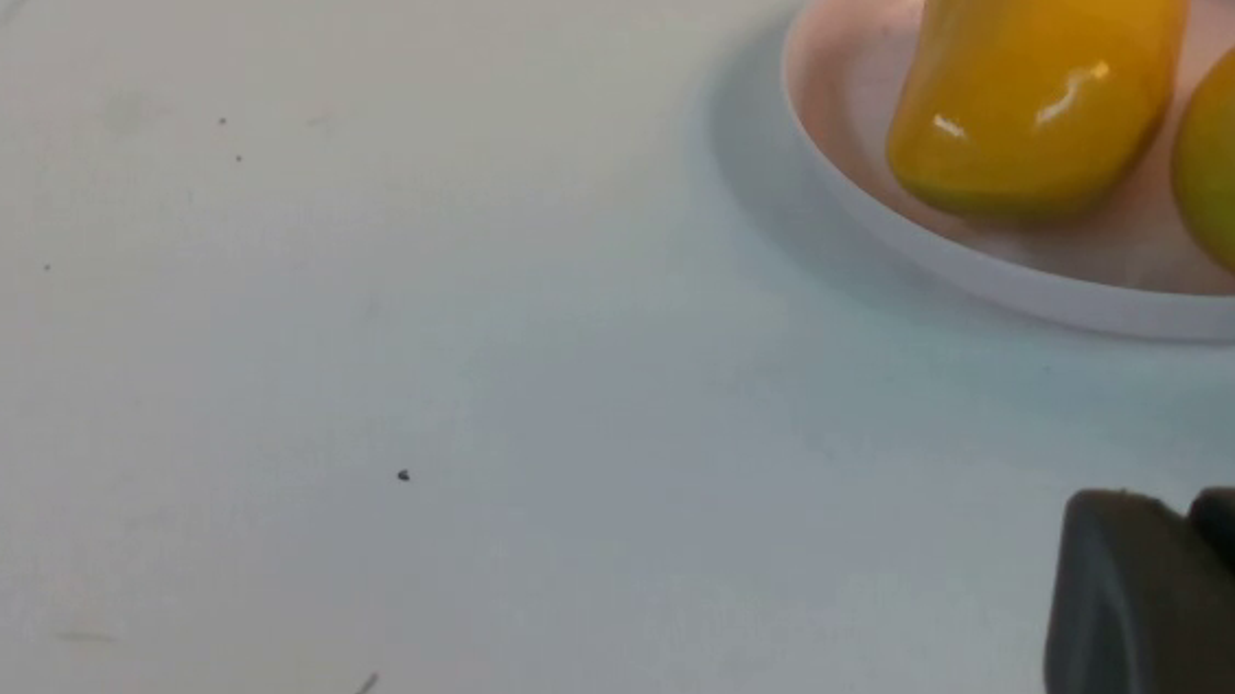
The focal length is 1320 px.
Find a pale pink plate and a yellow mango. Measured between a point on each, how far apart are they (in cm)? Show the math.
Pale pink plate: at (1126, 270), depth ~ 32.3 cm
Yellow mango: at (1039, 86), depth ~ 29.9 cm
Difference across the image ~ 4.9 cm
Depth difference = 32.3 - 29.9 = 2.4 cm
Total distance = sqrt(difference across the image**2 + depth difference**2) = sqrt(4.9**2 + 2.4**2) = 5.5 cm
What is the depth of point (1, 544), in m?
0.277
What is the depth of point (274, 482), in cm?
28.7
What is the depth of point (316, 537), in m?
0.275
